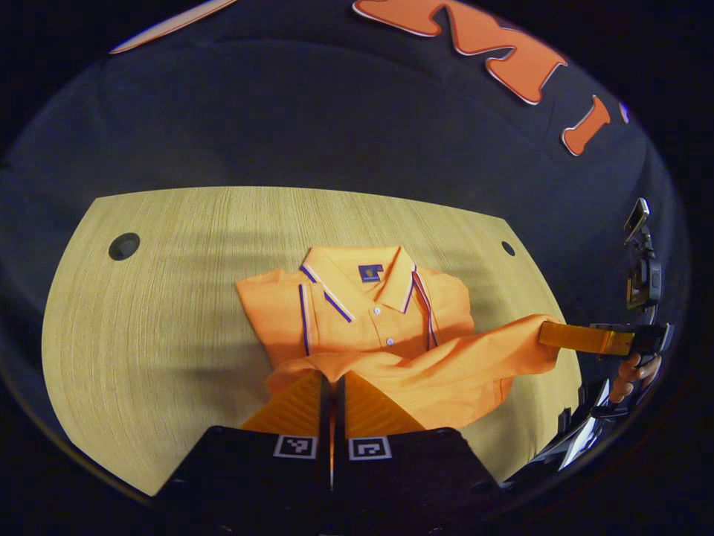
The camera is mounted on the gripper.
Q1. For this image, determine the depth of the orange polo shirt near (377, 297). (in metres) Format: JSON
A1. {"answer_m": 0.322}

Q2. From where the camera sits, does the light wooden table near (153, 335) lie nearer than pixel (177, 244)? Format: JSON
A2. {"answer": true}

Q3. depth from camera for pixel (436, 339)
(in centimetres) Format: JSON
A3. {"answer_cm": 31.1}

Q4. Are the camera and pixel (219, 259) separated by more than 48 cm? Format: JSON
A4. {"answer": false}

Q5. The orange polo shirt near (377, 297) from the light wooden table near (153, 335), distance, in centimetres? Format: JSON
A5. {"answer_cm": 30.1}

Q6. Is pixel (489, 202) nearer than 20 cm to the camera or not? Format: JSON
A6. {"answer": false}

